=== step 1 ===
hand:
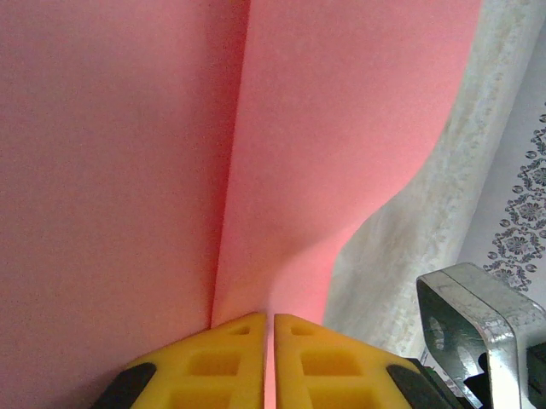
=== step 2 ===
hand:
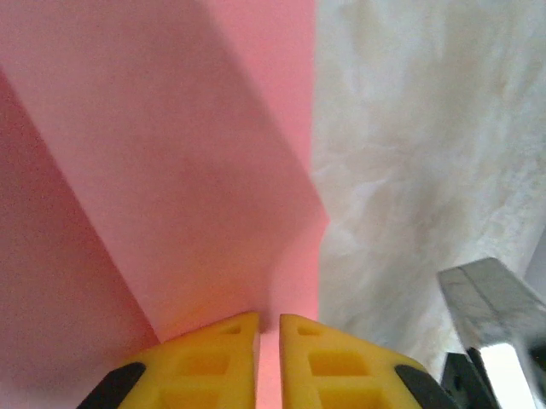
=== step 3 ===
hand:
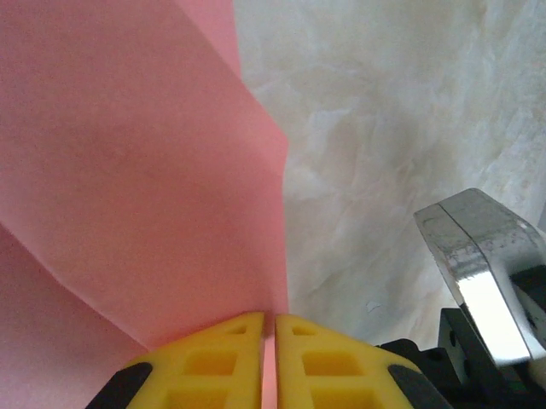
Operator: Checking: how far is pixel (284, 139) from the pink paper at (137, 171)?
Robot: ~45 millimeters
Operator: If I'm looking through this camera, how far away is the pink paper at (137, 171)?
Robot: ~69 millimeters
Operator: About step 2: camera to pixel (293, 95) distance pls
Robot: ~84 millimeters
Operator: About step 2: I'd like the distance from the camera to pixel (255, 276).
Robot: ~96 millimeters
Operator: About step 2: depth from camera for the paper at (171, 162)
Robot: ~69 millimeters
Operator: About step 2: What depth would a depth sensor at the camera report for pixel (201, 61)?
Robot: ~66 millimeters
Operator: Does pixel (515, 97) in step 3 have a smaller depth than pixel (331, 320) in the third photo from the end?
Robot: Nope
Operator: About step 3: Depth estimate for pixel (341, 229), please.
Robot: ~131 millimeters
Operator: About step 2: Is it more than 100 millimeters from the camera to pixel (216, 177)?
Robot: Nope
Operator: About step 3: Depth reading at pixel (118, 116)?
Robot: ~64 millimeters
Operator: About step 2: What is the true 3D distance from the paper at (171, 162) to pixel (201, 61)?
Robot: ~21 millimeters
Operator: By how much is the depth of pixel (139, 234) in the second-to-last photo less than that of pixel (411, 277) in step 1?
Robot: 200 millimeters
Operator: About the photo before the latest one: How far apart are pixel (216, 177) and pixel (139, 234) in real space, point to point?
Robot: ~21 millimeters
